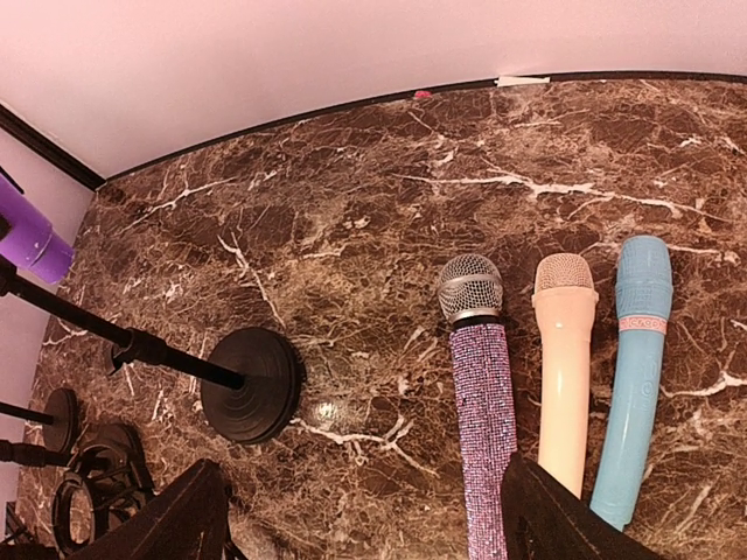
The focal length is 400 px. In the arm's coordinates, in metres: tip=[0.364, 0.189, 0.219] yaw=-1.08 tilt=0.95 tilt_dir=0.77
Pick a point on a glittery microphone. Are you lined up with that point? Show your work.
Glittery microphone: at (470, 292)
Where the gripper would land if lowered straight down: (462, 464)
Gap right in the image ≈ 0.017 m
Gap up in the image ≈ 0.116 m
Image right, in the arm's axes = (cos(yaw), sin(yaw)) = (cos(-1.08), sin(-1.08)) = (0.471, -0.882)
Image up, in the arm's axes = (-sin(yaw), cos(yaw)) = (0.882, 0.471)
Move = gap right × image right + gap up × image up = 0.017 × (0.471, -0.882) + 0.116 × (0.882, 0.471) = (0.110, 0.040) m
New position = tip + move = (0.364, 0.189) + (0.110, 0.040) = (0.474, 0.229) m
Distance to move = √(0.110² + 0.040²) = 0.117 m
Lined up (within 0.02 m)? 0.117 ≥ 0.02, so no
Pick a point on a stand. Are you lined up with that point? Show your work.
Stand: at (252, 373)
Where the gripper would land if lowered straight down: (462, 464)
Gap right in the image ≈ -0.188 m
Gap up in the image ≈ 0.083 m
Image right, in the arm's axes = (cos(yaw), sin(yaw)) = (cos(-1.08), sin(-1.08)) = (0.471, -0.882)
Image up, in the arm's axes = (-sin(yaw), cos(yaw)) = (0.882, 0.471)
Move = gap right × image right + gap up × image up = -0.188 × (0.471, -0.882) + 0.083 × (0.882, 0.471) = (-0.015, 0.205) m
New position = tip + move = (0.364, 0.189) + (-0.015, 0.205) = (0.349, 0.394) m
Distance to move = √((-0.015)² + 0.205²) = 0.206 m
Lined up (within 0.02 m)? 0.206 ≥ 0.02, so no
